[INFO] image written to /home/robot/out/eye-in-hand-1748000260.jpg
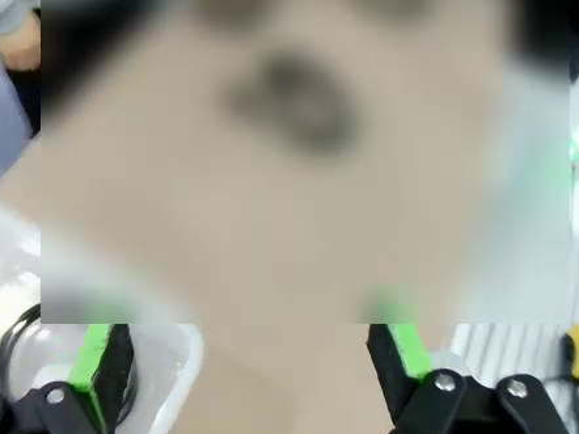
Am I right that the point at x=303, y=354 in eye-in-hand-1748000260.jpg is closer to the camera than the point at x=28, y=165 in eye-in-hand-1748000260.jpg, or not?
yes
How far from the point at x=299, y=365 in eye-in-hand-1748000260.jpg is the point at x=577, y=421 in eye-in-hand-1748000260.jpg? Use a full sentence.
Taking depth into account, the point at x=577, y=421 in eye-in-hand-1748000260.jpg and the point at x=299, y=365 in eye-in-hand-1748000260.jpg are 18.0in apart.
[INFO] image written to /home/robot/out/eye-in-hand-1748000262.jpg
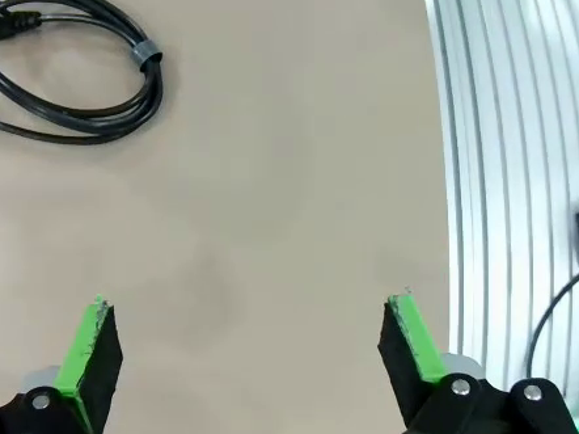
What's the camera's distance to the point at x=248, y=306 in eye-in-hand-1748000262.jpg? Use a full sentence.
The camera sees the point at x=248, y=306 in eye-in-hand-1748000262.jpg at a depth of 12.2in.
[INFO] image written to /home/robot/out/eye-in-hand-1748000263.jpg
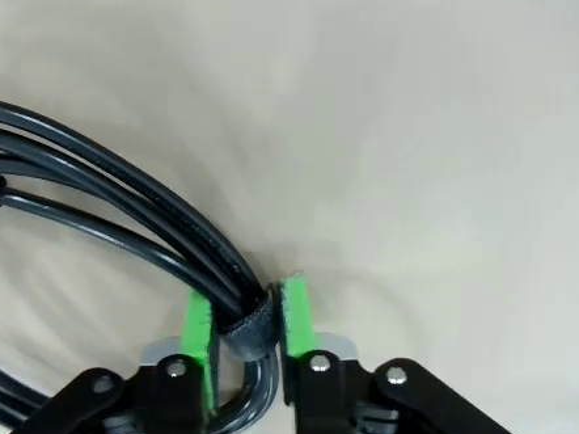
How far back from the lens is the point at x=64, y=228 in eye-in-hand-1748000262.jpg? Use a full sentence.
Seen from the camera, the point at x=64, y=228 in eye-in-hand-1748000262.jpg lies at a depth of 11.9in.
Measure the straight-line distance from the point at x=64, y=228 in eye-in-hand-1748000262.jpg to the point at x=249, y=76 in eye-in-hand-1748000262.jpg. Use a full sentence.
Measured in 3D, the distance from the point at x=64, y=228 in eye-in-hand-1748000262.jpg to the point at x=249, y=76 in eye-in-hand-1748000262.jpg is 6.6in.
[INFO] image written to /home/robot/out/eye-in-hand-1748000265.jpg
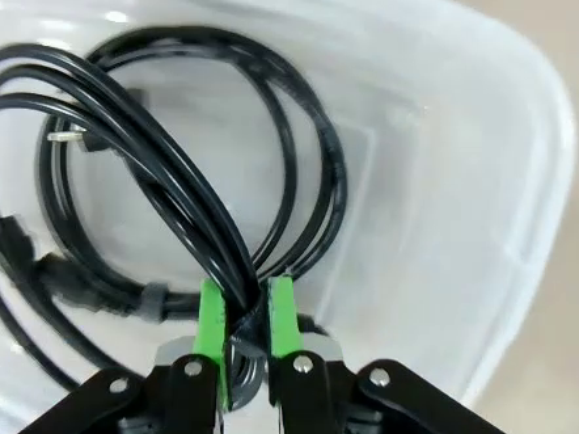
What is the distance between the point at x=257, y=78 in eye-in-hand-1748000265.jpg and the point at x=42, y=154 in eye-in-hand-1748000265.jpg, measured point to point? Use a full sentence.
A string stretched from the point at x=257, y=78 in eye-in-hand-1748000265.jpg to the point at x=42, y=154 in eye-in-hand-1748000265.jpg would measure 4.8in.
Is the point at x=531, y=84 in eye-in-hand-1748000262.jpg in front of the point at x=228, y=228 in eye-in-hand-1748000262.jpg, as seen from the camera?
no
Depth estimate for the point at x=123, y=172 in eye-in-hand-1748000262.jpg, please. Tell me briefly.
The point at x=123, y=172 in eye-in-hand-1748000262.jpg sits 12.2in from the camera.
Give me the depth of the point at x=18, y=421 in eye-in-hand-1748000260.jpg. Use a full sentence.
From the lens, the point at x=18, y=421 in eye-in-hand-1748000260.jpg is about 3.5in away.
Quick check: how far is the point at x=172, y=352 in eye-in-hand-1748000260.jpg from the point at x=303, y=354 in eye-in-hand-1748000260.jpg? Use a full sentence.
The distance separating the point at x=172, y=352 in eye-in-hand-1748000260.jpg and the point at x=303, y=354 in eye-in-hand-1748000260.jpg is roughly 5.4in.
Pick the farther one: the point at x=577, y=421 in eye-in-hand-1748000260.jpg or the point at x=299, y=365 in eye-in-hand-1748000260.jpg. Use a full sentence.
Given the point at x=577, y=421 in eye-in-hand-1748000260.jpg and the point at x=299, y=365 in eye-in-hand-1748000260.jpg, the farther one from the lens is the point at x=577, y=421 in eye-in-hand-1748000260.jpg.
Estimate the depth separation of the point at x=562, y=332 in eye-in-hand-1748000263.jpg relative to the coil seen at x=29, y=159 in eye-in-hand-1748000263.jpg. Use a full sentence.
The camera's distance to the point at x=562, y=332 in eye-in-hand-1748000263.jpg is greater than its distance to the coil seen at x=29, y=159 in eye-in-hand-1748000263.jpg by 2.3in.
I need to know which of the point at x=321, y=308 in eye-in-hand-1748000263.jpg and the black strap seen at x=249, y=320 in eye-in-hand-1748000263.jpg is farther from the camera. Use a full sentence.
Of the pair the point at x=321, y=308 in eye-in-hand-1748000263.jpg and the black strap seen at x=249, y=320 in eye-in-hand-1748000263.jpg, the one farther out is the point at x=321, y=308 in eye-in-hand-1748000263.jpg.
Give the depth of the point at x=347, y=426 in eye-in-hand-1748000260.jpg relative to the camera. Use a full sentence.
The camera sees the point at x=347, y=426 in eye-in-hand-1748000260.jpg at a depth of 17.9in.
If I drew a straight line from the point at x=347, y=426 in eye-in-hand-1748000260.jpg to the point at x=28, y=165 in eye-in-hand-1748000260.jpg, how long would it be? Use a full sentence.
Measured point to point, the point at x=347, y=426 in eye-in-hand-1748000260.jpg and the point at x=28, y=165 in eye-in-hand-1748000260.jpg are 20.4in apart.
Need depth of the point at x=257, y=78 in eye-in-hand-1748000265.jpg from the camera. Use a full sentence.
The z-distance from the camera to the point at x=257, y=78 in eye-in-hand-1748000265.jpg is 8.4in.
